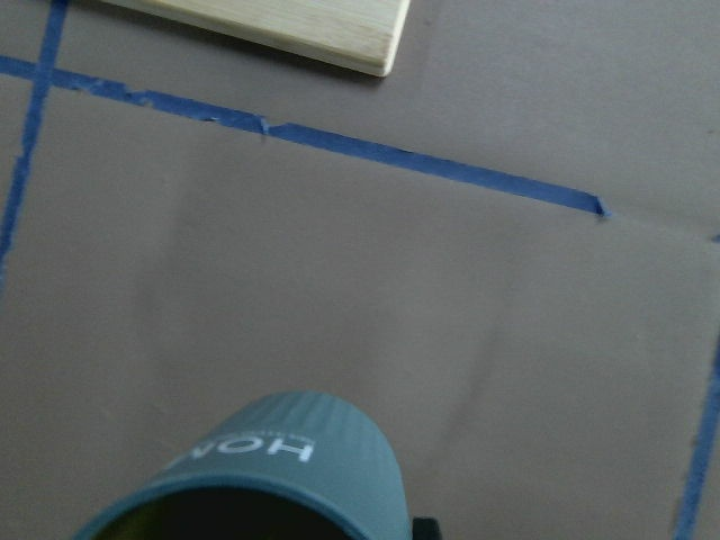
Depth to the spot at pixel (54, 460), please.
Roughly 0.288 metres.
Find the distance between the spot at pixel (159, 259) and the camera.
Roughly 0.286 metres.
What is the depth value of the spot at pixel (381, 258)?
Roughly 0.283 metres.
